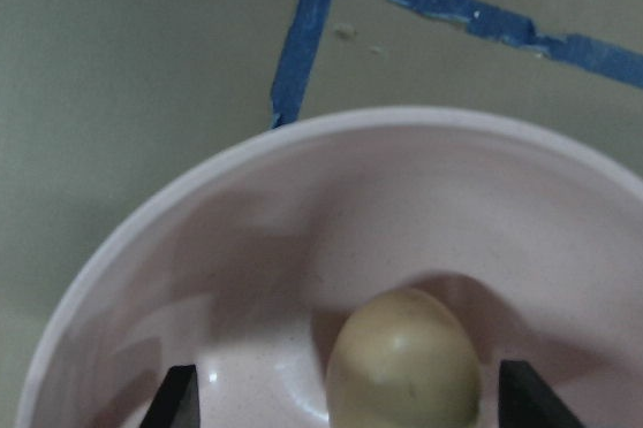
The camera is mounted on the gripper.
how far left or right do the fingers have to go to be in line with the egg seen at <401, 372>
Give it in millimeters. 12 millimeters right to line up with the egg seen at <401, 372>.
